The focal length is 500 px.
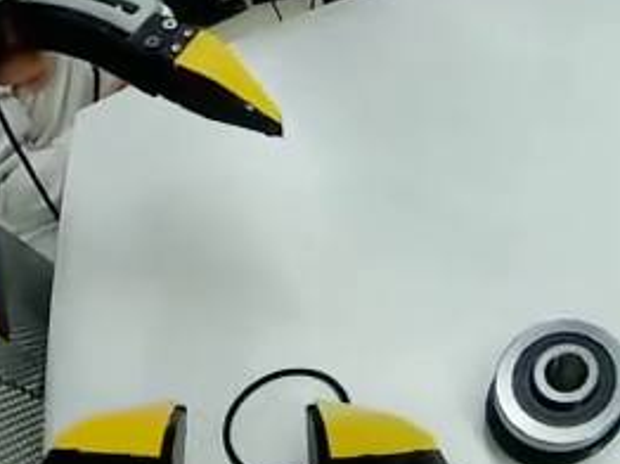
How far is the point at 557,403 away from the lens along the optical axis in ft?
0.387

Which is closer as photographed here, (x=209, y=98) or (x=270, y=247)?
(x=209, y=98)

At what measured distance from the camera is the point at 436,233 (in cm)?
21.0

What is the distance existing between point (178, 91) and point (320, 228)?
0.093m

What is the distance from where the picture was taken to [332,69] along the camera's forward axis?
1.221 ft

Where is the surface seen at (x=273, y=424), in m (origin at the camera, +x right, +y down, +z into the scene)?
(-0.010, 0.065, 0.160)

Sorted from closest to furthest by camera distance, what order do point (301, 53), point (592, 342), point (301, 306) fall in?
point (592, 342), point (301, 306), point (301, 53)

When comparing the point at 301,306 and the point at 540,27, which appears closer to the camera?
the point at 301,306

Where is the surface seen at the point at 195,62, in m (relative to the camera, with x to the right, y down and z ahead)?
(-0.041, -0.061, 0.170)

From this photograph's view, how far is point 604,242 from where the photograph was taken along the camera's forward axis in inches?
6.94

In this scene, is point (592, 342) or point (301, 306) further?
point (301, 306)

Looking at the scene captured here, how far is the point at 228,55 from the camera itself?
0.575 ft

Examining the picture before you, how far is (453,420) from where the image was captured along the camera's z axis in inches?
5.70

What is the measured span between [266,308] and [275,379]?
3.7 centimetres

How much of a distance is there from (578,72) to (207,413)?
28.5cm

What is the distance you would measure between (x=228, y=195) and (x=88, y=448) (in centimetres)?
20.5

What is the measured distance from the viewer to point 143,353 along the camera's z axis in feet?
0.650

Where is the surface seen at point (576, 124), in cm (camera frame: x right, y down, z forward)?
(14.5, -5.2, 23.8)

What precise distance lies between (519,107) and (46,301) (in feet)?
0.954

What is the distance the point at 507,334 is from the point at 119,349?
0.512 feet

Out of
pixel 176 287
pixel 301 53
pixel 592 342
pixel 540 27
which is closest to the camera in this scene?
pixel 592 342

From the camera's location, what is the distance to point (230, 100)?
0.173 metres

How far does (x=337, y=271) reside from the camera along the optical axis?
20.9 centimetres
